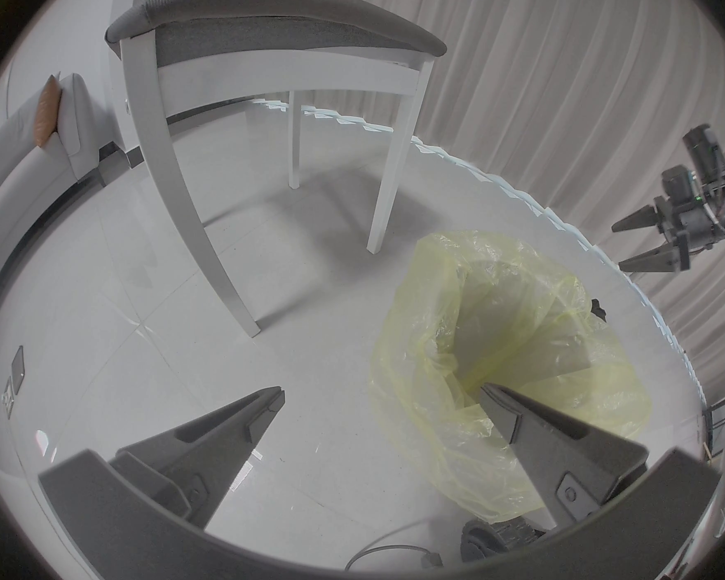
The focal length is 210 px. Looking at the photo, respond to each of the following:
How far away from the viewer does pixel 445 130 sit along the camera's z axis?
3.286 ft

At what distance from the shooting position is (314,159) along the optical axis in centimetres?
79.9

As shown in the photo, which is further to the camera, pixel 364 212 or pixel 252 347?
pixel 364 212

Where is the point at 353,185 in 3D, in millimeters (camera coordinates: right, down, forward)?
(-36, -368, 708)

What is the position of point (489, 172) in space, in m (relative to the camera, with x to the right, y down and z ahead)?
(0.723, -0.678, 1.005)

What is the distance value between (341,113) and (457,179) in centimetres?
98.9

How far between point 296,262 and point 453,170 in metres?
0.99

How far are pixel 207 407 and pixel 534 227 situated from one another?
1289mm

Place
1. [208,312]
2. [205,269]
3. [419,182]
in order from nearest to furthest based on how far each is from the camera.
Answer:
[205,269] → [208,312] → [419,182]

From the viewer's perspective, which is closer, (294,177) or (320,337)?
(320,337)

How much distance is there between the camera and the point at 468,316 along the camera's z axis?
0.26 metres

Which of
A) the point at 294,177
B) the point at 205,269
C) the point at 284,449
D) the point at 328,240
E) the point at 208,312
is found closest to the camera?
the point at 205,269

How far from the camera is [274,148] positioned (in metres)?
0.83

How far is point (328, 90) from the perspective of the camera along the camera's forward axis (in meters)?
1.13

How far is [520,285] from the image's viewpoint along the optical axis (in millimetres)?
223

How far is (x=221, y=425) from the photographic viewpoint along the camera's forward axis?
0.06 m

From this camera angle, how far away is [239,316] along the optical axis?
316 mm

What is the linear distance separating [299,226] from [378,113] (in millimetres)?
1158

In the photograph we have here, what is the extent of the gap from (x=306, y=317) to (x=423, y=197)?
0.62m

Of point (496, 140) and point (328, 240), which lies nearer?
point (328, 240)

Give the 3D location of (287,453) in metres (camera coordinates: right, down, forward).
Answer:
(-0.119, 0.252, 0.273)

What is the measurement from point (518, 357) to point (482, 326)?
0.07 m

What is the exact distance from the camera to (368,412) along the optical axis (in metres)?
0.33
